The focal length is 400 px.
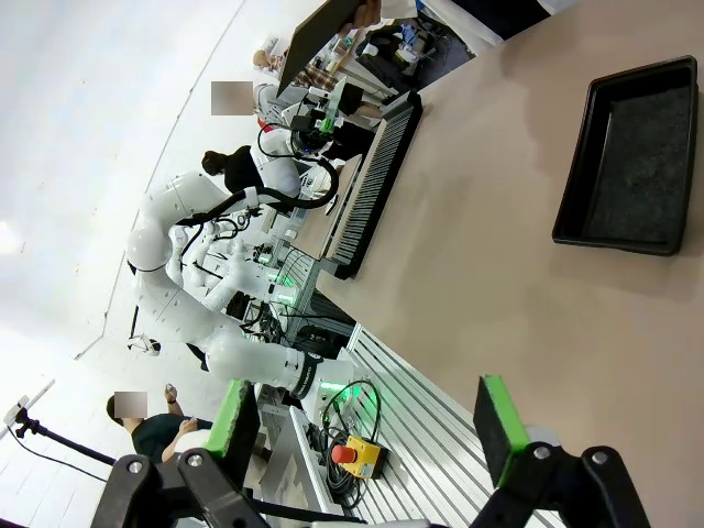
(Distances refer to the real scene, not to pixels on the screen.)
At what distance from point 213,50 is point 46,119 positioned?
7.996ft

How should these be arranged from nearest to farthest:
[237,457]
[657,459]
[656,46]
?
[237,457], [657,459], [656,46]

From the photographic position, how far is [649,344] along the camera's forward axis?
0.237 m

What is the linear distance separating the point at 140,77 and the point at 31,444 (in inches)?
170.10

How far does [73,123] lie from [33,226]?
4.761 feet

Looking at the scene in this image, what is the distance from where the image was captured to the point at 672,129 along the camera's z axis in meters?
0.246

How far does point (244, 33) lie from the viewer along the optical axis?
4.381m

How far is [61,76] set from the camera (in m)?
3.701

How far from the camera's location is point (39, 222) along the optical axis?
404.5 cm

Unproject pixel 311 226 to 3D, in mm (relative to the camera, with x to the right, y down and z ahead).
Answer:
(-265, -296, 2484)

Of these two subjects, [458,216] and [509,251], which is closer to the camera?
[509,251]

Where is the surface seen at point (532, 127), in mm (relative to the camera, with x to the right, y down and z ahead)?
(240, -196, 470)

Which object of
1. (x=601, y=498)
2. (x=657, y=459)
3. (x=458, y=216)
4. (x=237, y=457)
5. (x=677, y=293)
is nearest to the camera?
(x=601, y=498)

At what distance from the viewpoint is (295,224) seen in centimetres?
303.6

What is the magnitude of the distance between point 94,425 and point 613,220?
4.010m

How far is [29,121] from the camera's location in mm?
3672

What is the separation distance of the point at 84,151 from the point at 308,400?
16.148 feet

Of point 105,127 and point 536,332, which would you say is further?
point 105,127

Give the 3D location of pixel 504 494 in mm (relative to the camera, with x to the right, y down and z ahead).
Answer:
(35, 51, 77)

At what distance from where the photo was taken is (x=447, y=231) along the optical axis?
599 mm

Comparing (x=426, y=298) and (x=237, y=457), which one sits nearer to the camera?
(x=237, y=457)

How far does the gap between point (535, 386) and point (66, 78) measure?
19.115 ft

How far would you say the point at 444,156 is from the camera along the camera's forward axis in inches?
27.44
